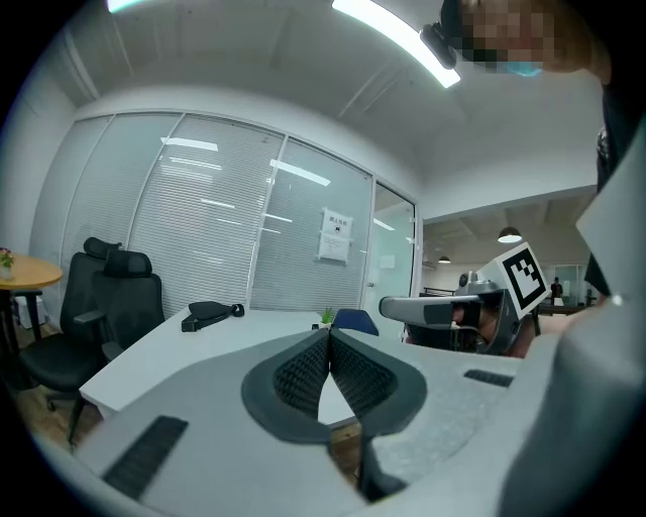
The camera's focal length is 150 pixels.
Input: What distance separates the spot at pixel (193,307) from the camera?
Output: Somewhere near 68 centimetres.
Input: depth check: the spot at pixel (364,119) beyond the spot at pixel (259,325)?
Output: yes
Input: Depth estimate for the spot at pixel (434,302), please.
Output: It's roughly 13 centimetres from the lens.
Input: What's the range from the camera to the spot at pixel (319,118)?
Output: Somewhere near 137 centimetres.
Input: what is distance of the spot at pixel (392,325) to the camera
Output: 178 centimetres or so.
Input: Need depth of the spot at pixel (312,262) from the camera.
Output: The spot at pixel (312,262) sits about 131 centimetres away.
